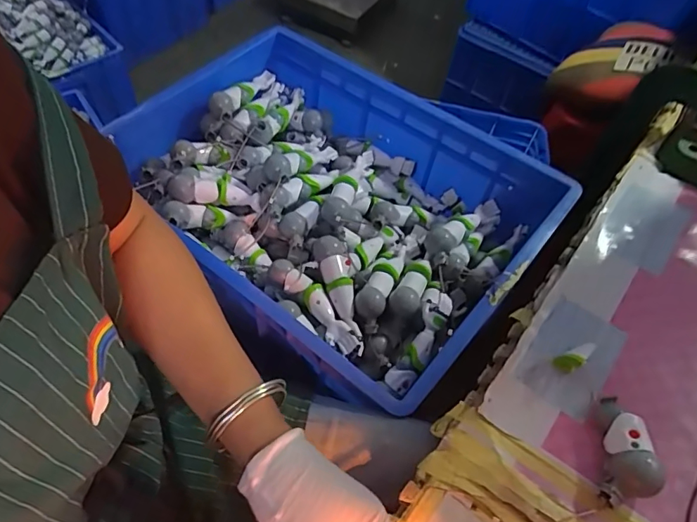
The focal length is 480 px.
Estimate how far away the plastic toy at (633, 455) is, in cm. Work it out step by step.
Opposite edges: (615, 397), (628, 500)
Real size ≈ 8.2 cm
Size in the image = √((628 - 615)² + (500 - 397)²) = 104 px
Depth = focal length · real size / size in the image = 480 · 8.2 / 104 = 37.8 cm
